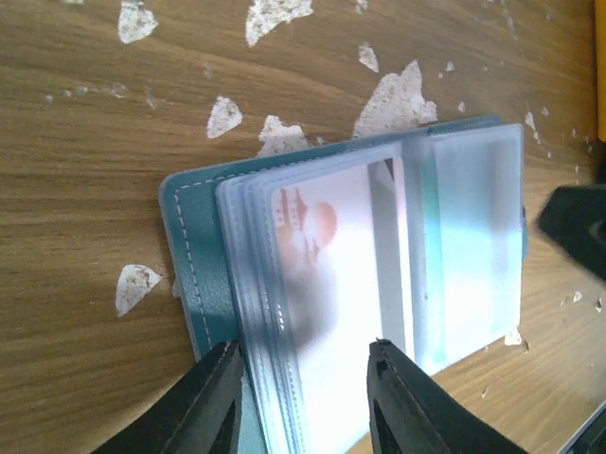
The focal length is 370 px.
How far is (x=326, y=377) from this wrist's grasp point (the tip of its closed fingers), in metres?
0.019

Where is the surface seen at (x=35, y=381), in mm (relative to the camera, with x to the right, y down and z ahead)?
(-56, 32, 78)

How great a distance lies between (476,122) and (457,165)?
38mm

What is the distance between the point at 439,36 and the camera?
5.60 inches

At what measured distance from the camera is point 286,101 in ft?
0.345

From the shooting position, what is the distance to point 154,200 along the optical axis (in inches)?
3.44

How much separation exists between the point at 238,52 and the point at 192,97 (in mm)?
18

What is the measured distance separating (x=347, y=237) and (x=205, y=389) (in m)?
0.057

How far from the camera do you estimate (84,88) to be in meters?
0.076

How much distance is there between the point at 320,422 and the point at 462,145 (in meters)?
0.108

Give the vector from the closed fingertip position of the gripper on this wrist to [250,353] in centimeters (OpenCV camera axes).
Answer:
(-1.4, -0.2, 0.2)

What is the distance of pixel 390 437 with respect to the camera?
0.083m

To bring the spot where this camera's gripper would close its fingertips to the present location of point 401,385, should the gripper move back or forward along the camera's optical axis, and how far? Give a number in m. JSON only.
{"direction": "back", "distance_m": 0.024}

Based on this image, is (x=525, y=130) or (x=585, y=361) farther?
(x=585, y=361)

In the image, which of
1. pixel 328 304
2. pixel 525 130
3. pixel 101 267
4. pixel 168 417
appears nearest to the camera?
pixel 168 417

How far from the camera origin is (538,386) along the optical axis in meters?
0.264

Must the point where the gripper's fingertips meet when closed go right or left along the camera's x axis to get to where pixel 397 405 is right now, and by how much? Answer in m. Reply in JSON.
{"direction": "right", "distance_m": 0.019}

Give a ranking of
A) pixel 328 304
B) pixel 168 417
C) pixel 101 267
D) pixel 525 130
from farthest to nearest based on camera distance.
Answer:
pixel 525 130 → pixel 328 304 → pixel 101 267 → pixel 168 417

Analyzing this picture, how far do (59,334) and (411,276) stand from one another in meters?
0.105

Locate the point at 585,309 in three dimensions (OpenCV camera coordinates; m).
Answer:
(0.237, 0.066, 0.307)

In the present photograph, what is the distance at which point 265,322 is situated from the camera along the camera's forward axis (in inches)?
3.81

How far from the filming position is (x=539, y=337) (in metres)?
0.250

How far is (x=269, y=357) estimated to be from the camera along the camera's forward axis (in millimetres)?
99

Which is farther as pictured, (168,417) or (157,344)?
(157,344)

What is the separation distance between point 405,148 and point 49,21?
9.9 centimetres

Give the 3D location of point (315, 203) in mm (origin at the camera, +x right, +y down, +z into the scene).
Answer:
(4, -7, 100)

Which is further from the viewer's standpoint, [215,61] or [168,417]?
[215,61]
